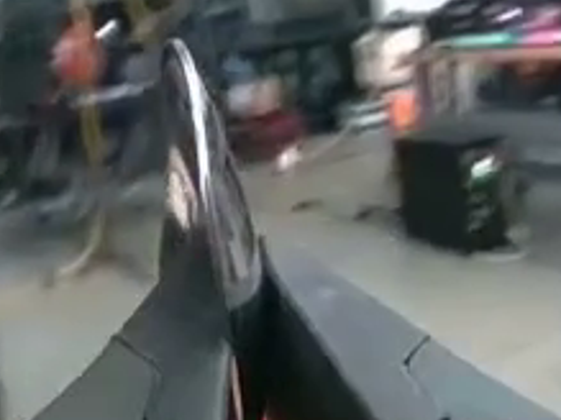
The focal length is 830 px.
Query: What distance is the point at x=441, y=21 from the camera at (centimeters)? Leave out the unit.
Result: 409.6
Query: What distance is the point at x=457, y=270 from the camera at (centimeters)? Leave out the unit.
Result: 343.4
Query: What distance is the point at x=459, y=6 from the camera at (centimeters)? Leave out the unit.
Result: 402.4
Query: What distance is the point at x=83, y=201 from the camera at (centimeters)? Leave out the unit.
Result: 438.3
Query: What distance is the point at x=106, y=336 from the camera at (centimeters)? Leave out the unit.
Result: 313.6
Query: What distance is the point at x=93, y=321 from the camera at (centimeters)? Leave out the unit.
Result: 329.3
